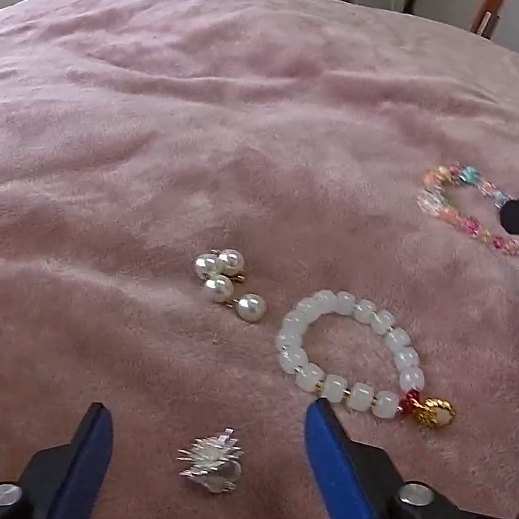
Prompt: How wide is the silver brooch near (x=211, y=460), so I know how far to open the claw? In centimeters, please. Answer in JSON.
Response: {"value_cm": 2.1}

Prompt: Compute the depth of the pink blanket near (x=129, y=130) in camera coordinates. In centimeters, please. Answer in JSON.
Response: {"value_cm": 26.9}

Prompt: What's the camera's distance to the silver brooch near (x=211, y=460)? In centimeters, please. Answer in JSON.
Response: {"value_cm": 13.2}

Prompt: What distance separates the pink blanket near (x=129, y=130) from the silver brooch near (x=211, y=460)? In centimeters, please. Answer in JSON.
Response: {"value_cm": 21.7}

